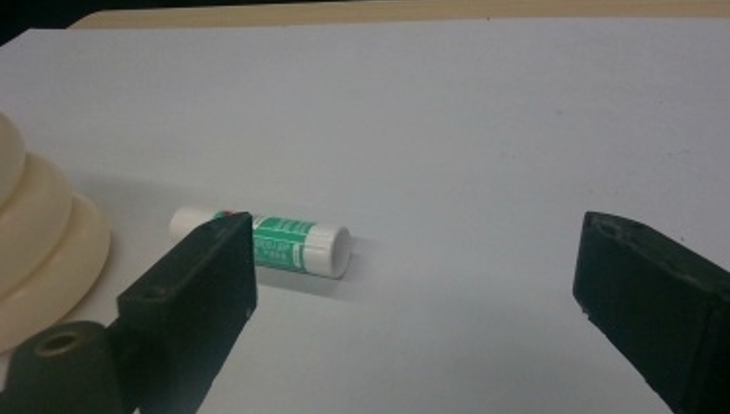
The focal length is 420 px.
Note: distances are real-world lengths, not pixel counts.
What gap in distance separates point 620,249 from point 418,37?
1.039 ft

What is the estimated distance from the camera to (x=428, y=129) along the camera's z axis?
0.900 ft

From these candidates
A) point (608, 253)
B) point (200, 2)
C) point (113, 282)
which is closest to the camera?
point (608, 253)

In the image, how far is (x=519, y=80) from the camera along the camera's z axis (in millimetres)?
291

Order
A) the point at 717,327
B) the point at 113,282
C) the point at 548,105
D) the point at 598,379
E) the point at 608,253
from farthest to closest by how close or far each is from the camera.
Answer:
the point at 548,105, the point at 113,282, the point at 598,379, the point at 608,253, the point at 717,327

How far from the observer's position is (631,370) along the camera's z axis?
0.518 ft

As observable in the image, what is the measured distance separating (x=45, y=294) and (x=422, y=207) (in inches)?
7.71

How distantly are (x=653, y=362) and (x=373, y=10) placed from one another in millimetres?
452

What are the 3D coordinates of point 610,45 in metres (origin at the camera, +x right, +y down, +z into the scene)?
(0.177, -0.116, 0.297)

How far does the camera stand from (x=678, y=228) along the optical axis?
193 millimetres

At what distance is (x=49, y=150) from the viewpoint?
1.153 ft

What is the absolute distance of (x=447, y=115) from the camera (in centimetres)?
28.1

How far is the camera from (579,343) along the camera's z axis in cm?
16.8

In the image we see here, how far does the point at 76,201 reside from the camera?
23.9cm

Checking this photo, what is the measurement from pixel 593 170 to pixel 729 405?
0.602 ft

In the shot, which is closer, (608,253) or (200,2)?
(608,253)

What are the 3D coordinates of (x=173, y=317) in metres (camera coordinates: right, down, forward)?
(-0.030, 0.017, 0.067)

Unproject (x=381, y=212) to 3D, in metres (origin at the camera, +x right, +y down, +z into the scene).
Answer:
(0.009, 0.003, 0.235)

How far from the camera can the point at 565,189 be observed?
0.221 m

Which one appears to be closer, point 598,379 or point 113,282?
point 598,379

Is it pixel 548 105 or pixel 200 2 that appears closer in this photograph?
pixel 548 105

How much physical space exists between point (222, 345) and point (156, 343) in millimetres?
17

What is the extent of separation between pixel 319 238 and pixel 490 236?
85mm
